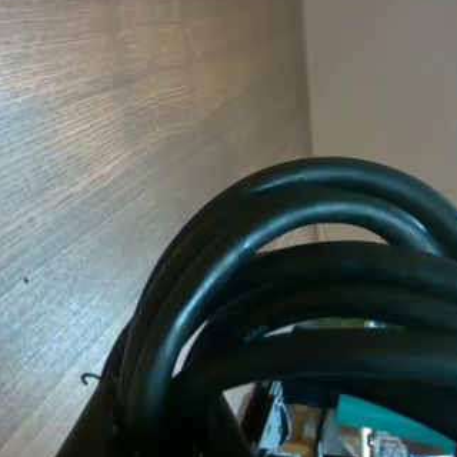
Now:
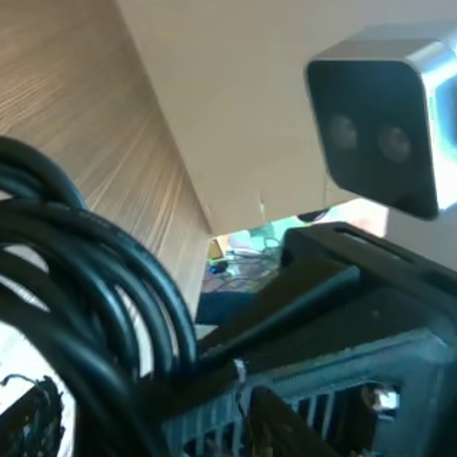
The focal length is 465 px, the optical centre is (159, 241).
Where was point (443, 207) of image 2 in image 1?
out of view
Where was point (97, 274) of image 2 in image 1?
moved
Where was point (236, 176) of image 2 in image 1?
hidden
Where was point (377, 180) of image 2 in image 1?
moved
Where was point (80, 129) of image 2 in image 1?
[260, 122]
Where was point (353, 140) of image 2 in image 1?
moved
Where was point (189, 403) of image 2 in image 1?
moved
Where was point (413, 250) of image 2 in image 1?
out of view
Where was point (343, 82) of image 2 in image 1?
moved
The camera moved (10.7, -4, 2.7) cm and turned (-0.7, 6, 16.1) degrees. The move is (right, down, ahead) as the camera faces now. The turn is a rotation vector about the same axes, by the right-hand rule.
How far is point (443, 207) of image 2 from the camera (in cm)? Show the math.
Same point in image 1: out of view, so can't triangulate
Estimated depth ≈ 10.6 cm
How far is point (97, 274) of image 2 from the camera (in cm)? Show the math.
Same point in image 1: it moved, so can't triangulate
Estimated depth ≈ 10.1 cm
